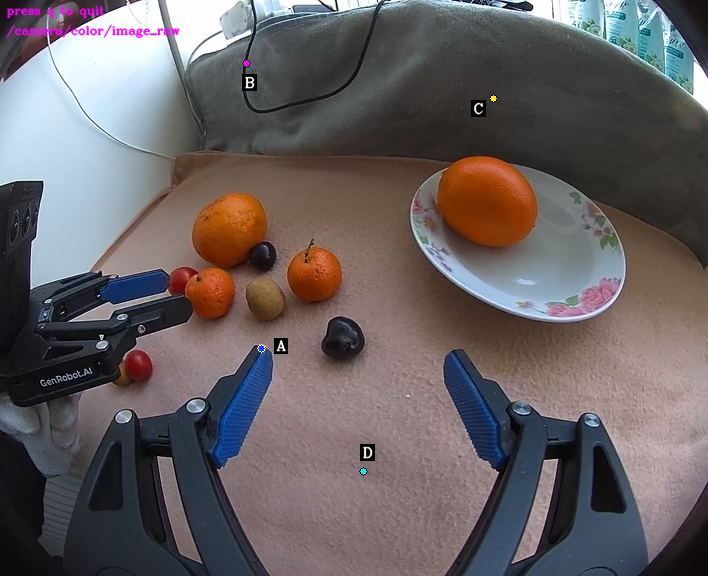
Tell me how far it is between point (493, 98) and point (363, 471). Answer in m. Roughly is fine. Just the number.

0.29

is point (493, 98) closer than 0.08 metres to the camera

No

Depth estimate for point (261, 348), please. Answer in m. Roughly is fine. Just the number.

0.11

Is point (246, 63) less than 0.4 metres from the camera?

Yes

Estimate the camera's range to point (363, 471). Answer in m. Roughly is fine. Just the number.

0.11

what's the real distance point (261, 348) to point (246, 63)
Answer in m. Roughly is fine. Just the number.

0.32

